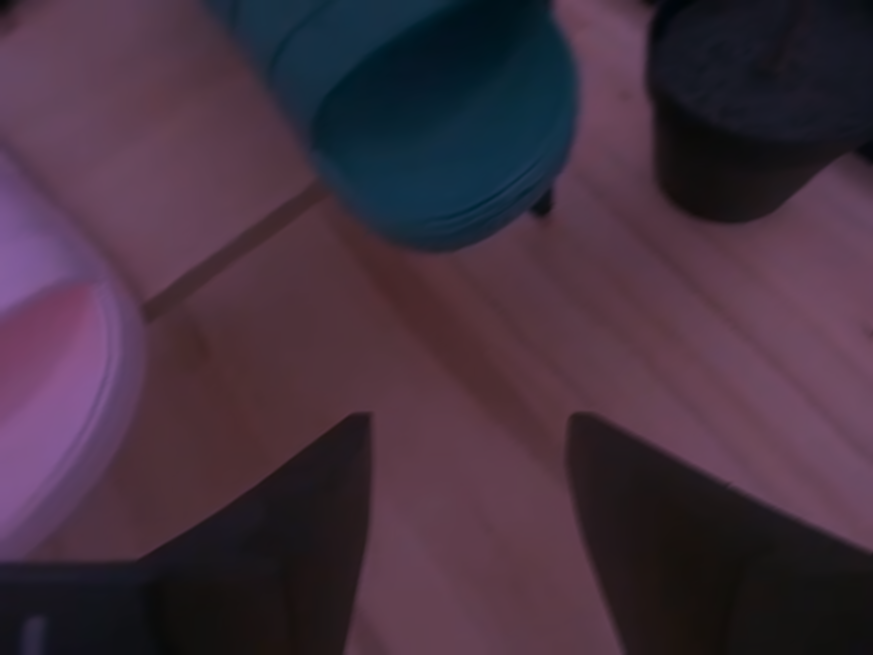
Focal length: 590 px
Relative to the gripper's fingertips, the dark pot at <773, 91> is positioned 16 cm to the right, 7 cm up and 21 cm forward.
